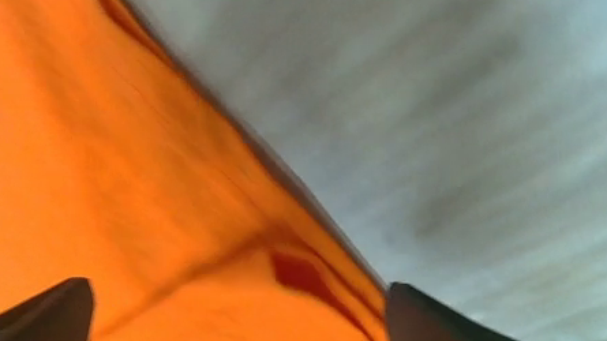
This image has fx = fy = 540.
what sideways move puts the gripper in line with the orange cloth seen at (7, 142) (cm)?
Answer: 8.8 cm left
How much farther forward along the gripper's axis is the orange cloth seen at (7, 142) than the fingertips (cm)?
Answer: About 7.4 cm
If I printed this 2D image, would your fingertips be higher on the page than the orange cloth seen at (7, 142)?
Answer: No
